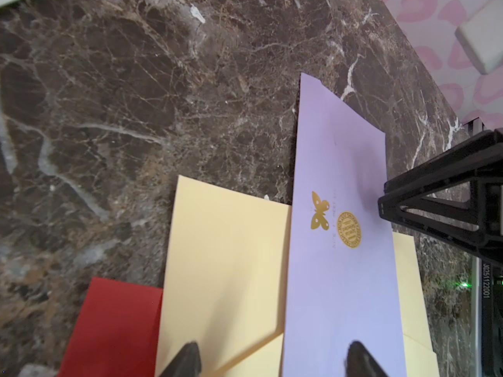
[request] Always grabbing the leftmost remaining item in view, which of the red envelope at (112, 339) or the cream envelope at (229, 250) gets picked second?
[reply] the cream envelope
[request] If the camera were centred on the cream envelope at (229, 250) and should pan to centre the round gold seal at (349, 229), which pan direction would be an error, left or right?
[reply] left
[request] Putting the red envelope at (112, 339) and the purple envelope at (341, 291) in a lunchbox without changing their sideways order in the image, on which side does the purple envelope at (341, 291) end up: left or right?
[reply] right
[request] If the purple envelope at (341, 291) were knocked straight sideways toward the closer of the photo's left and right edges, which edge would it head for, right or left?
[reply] right
